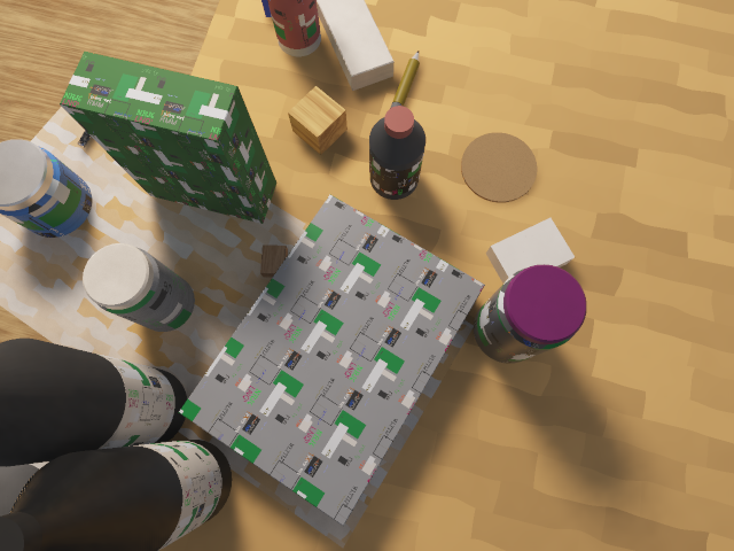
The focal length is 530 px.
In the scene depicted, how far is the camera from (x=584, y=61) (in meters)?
0.711

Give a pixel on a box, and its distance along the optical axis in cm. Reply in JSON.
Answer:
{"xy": [333, 356], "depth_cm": 55.6}

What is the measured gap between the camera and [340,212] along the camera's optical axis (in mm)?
598

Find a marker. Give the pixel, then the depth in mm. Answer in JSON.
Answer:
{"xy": [406, 80], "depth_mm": 689}

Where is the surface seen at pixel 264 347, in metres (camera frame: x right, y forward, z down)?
(-0.107, 0.559, 0.075)

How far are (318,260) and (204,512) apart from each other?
271 mm

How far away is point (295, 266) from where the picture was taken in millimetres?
582

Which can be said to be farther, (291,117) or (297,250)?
(291,117)

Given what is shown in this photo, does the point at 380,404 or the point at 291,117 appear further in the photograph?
the point at 291,117

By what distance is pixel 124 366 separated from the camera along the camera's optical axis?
479 mm

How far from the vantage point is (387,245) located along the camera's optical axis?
0.587 metres

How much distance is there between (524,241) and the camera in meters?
0.616

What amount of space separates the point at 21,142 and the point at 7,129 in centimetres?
106.2

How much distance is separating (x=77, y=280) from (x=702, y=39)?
0.863 m

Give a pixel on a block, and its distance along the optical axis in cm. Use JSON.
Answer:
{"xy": [530, 249], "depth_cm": 61.3}

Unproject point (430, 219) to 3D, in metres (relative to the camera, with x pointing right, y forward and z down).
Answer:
(0.078, 0.654, -0.068)

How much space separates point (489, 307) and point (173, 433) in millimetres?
364

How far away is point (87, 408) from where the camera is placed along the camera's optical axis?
0.389 metres

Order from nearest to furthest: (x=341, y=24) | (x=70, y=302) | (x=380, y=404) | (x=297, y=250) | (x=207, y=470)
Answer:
1. (x=207, y=470)
2. (x=380, y=404)
3. (x=297, y=250)
4. (x=70, y=302)
5. (x=341, y=24)

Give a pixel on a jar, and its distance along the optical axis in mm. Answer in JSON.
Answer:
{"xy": [40, 191], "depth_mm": 571}

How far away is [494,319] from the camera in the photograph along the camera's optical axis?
50.9 centimetres
